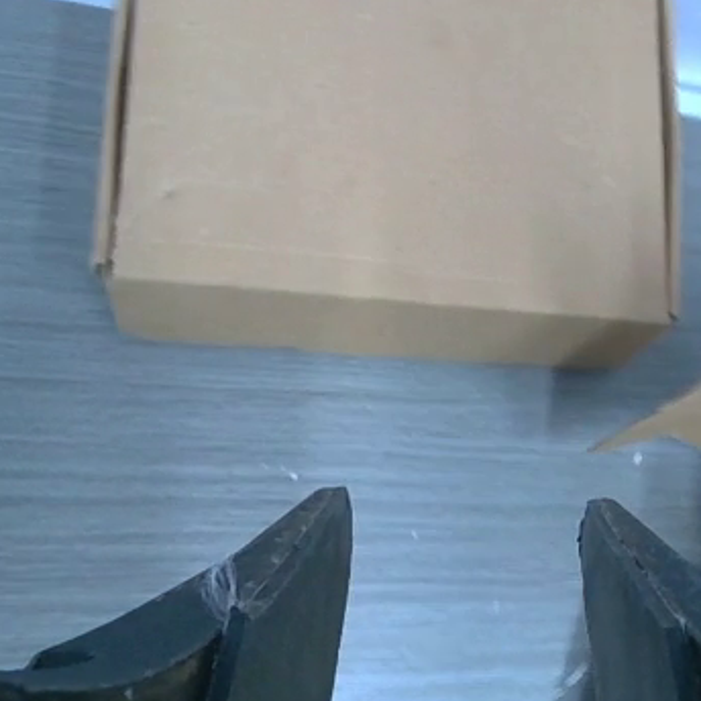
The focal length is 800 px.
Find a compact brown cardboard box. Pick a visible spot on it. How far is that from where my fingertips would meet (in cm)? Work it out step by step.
Where the fingertips would meet: pixel (457, 500), depth ≈ 14.9 cm
Compact brown cardboard box: pixel (384, 141), depth ≈ 35.9 cm
Ahead = object depth - fingertip depth = 35.9 - 14.9 = 21.0 cm
Right of the fingertips ≈ -3.6 cm
Down from the fingertips ≈ -13.7 cm
Total distance = √(ahead² + right² + down²) = √(21.0² + (-3.6)² + (-13.7)²) = 25.3 cm
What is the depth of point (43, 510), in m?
0.353
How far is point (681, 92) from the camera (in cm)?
48.6
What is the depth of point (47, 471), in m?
0.356
